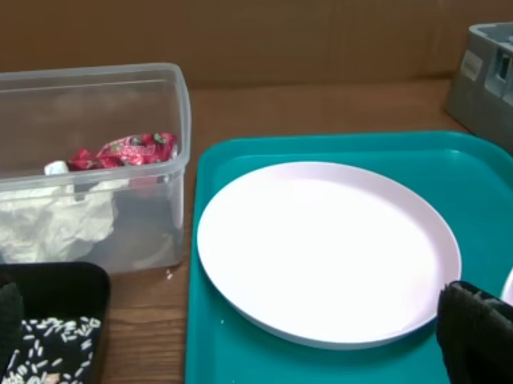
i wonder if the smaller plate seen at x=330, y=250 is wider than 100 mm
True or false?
True.
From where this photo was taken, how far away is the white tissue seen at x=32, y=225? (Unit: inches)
11.0 in.
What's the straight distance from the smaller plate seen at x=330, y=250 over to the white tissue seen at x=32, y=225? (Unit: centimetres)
21.1 cm.
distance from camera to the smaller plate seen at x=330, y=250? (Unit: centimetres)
33.1 cm.
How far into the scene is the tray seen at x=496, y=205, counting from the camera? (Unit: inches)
14.9 in.
